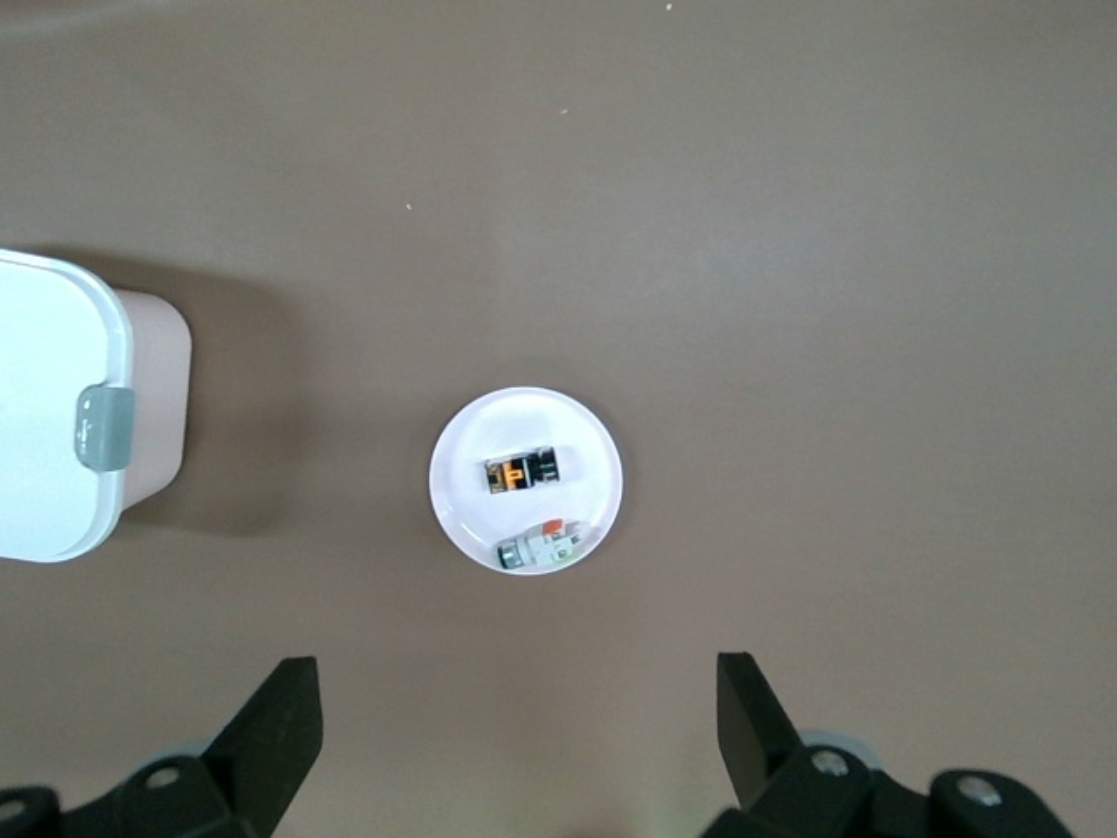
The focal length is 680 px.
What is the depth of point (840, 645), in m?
0.680
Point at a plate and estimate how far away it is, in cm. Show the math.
Position in the image: (517, 419)
Endpoints: (430, 481), (622, 481)
Size in pixels = 622 - 430 = 192 px
Actual size ≈ 18.5 cm
Distance from the camera = focal length × actual size / size in pixels = 680 × 18.5 / 192 = 65.5 cm
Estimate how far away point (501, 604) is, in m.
0.685
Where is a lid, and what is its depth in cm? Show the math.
Position in the image: (67, 402)
Endpoints: (67, 264), (67, 557)
Size in pixels = 557 - 264 = 293 px
Actual size ≈ 22.8 cm
Distance from the camera = focal length × actual size / size in pixels = 680 × 22.8 / 293 = 52.9 cm
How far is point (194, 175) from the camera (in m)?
0.632
